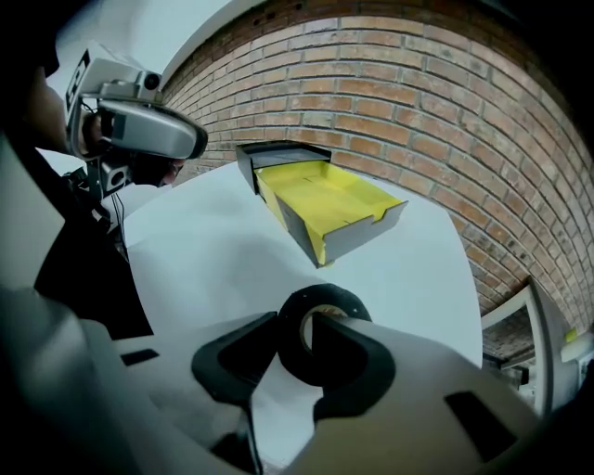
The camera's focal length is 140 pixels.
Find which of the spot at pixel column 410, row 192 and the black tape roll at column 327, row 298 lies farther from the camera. spot at pixel column 410, row 192
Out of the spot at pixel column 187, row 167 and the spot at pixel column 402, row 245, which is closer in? spot at pixel column 402, row 245
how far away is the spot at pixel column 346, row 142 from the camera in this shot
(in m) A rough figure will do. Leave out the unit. 0.39
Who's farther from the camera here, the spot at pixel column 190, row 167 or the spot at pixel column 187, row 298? spot at pixel column 190, row 167
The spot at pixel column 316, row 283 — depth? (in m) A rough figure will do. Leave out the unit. 0.16
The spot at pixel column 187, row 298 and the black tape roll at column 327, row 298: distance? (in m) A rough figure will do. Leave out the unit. 0.16
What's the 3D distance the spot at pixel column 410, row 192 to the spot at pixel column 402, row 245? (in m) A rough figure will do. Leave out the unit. 0.29
